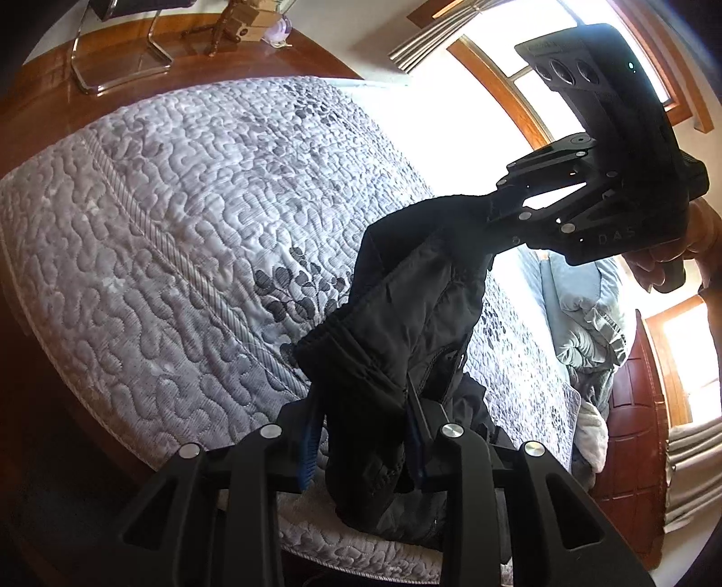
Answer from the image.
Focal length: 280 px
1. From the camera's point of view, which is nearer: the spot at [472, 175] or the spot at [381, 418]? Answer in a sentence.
Of the two, the spot at [472, 175] and the spot at [381, 418], the one nearest the camera is the spot at [381, 418].
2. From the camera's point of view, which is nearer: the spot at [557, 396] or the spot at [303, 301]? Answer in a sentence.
Of the two, the spot at [557, 396] and the spot at [303, 301], the one nearest the camera is the spot at [303, 301].
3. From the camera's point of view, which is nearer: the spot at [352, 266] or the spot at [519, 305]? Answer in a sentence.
Of the two, the spot at [352, 266] and the spot at [519, 305], the one nearest the camera is the spot at [352, 266].
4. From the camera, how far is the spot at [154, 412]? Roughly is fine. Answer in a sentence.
The camera sees the spot at [154, 412] at a depth of 0.16 m.
